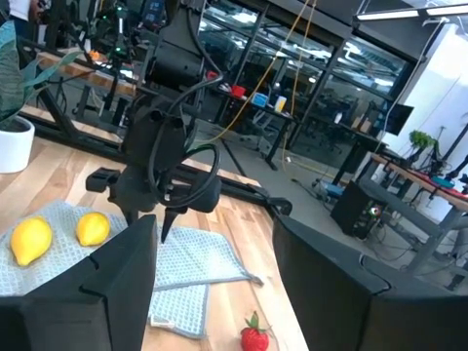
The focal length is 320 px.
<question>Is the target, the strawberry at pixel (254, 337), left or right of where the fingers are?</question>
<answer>right</answer>
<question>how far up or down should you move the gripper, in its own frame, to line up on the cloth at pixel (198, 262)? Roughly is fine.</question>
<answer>25 cm down</answer>
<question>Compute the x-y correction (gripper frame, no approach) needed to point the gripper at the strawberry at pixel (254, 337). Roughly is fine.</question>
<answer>6 cm to the right, then 26 cm down</answer>
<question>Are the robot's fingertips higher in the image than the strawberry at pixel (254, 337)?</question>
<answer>yes</answer>
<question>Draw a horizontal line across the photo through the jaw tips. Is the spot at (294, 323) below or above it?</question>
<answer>below</answer>
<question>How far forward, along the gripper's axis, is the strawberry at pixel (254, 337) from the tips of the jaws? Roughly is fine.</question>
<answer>19 cm</answer>
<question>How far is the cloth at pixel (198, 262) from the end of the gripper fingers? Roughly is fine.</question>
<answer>41 cm</answer>
